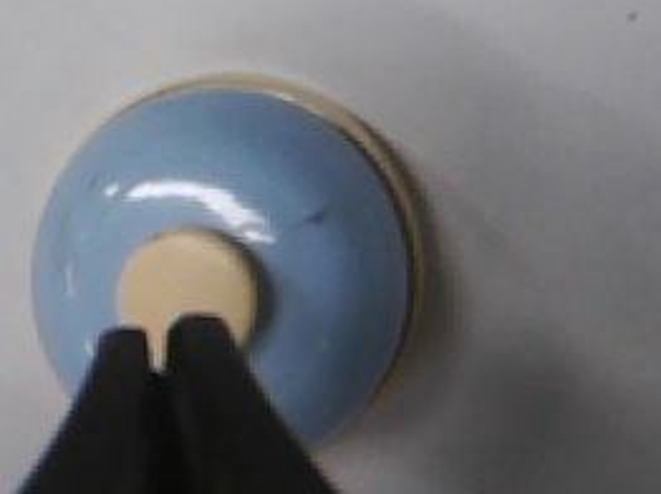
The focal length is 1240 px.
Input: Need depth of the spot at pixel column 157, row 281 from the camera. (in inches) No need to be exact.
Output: Roughly 7 inches.
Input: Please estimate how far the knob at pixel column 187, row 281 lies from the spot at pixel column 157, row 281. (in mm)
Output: 4 millimetres or so.
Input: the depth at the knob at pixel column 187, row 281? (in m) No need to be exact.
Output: 0.17 metres from the camera.
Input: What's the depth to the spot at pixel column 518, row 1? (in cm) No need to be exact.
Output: Estimated at 21 centimetres.
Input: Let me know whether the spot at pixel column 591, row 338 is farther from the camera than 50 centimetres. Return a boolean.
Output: false
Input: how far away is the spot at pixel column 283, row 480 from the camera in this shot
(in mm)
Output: Somewhere near 88 millimetres.
